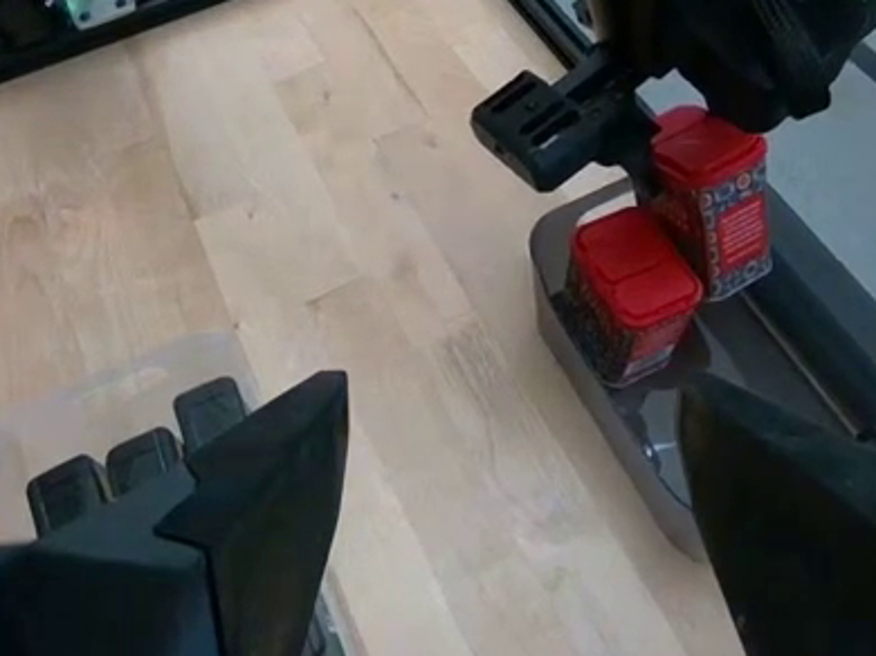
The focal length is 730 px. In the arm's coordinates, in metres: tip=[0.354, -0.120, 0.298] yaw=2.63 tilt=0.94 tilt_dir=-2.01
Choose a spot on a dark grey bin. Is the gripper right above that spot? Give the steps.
Dark grey bin: pixel (845, 347)
Spot straight below the gripper: (527, 638)
Offset right in the picture ≈ 0.183 m
Offset up in the picture ≈ 0.138 m
Picture right, in the arm's axes = (cos(yaw), sin(yaw)) = (cos(2.63), sin(2.63)) = (-0.872, 0.490)
Picture up, in the arm's axes = (-sin(yaw), cos(yaw)) = (-0.490, -0.872)
Move = offset right × picture right + offset up × picture up = 0.183 × (-0.872, 0.490) + 0.138 × (-0.490, -0.872) = (-0.227, -0.031) m
Target = tip + move = (0.354, -0.120) + (-0.227, -0.031) = (0.127, -0.151) m
Length of the move = √((-0.227)² + (-0.031)²) = 0.229 m
Lined up (within 0.02 m)? 0.229 ≥ 0.02, so no
